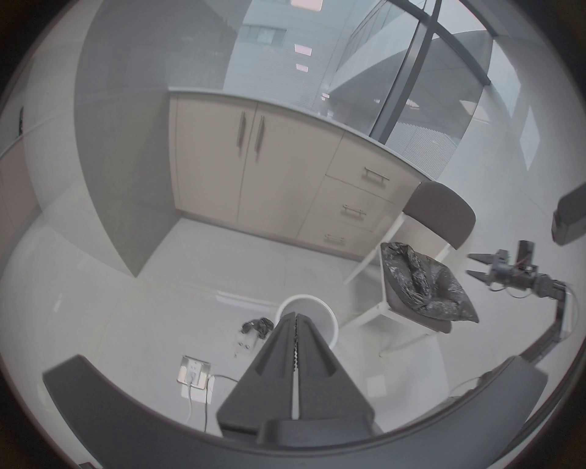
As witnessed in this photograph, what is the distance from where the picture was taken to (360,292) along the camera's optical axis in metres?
0.987

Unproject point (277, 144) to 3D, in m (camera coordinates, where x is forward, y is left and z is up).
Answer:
(0.621, 0.064, 0.388)

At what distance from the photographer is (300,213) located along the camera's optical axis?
860mm

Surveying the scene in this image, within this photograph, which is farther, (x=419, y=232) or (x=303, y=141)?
(x=419, y=232)

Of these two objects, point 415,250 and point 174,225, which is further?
point 415,250

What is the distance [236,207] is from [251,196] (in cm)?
11.7

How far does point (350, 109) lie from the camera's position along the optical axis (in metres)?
0.879

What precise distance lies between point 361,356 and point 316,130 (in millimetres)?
1111

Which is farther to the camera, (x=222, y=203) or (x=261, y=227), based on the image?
(x=261, y=227)

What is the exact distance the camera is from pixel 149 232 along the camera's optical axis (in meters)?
0.638

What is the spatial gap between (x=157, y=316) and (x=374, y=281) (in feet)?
4.450

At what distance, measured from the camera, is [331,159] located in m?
0.657

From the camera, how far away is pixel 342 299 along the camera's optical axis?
2.973 ft

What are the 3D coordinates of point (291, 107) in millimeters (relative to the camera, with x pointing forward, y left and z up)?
(515, 3, 501)

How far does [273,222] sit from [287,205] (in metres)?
0.142

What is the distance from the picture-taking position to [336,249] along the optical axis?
1.050 meters

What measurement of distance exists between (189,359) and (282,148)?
96.2 centimetres

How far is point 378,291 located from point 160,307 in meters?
1.331

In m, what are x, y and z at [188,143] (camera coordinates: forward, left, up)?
(0.594, 0.491, 0.427)

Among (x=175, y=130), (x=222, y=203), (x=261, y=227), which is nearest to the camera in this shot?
(x=175, y=130)

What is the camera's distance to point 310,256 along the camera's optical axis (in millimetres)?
1086

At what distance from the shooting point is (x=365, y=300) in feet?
3.119

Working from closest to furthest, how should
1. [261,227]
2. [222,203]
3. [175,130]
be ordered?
[175,130]
[222,203]
[261,227]
